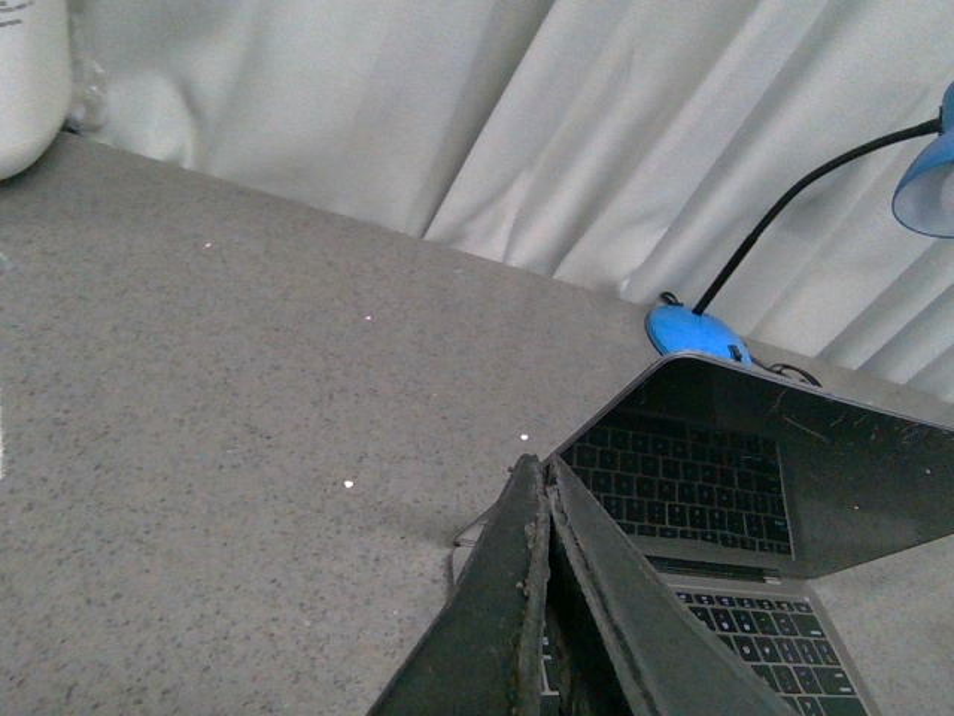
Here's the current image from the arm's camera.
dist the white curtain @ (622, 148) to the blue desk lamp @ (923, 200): 0.261 meters
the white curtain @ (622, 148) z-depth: 0.591 meters
